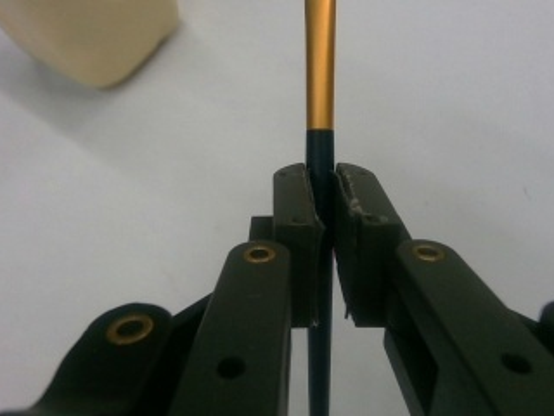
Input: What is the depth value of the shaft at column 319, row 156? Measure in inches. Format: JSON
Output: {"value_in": 3.5}
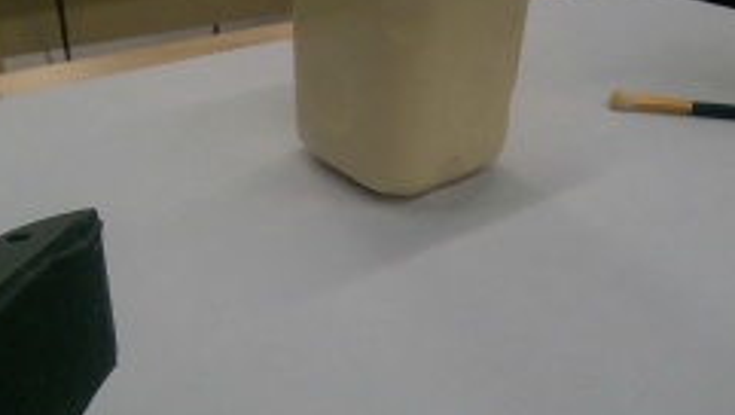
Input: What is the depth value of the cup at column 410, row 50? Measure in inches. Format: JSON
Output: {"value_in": 10.1}
